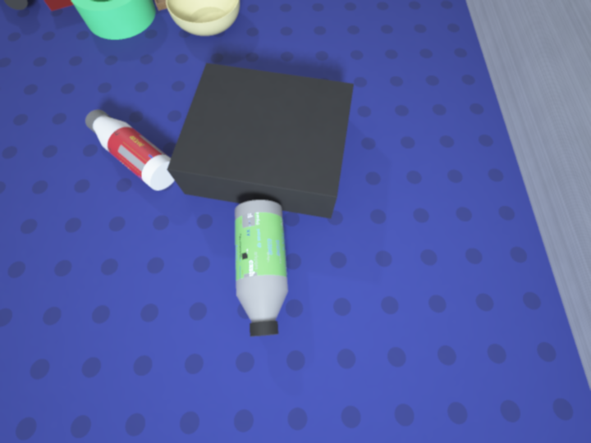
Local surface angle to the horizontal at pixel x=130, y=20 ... 90 degrees
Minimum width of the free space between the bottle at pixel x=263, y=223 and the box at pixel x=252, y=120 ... 0.8 cm
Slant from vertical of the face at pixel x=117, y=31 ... 0 degrees
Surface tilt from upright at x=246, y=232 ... 64 degrees
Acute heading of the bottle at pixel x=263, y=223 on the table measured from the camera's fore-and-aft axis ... 5 degrees
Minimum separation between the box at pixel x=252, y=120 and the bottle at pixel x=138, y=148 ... 1.2 cm
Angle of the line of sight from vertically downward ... 21 degrees
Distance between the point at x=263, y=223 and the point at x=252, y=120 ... 13.1 cm
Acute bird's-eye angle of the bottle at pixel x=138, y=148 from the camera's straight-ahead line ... 51 degrees
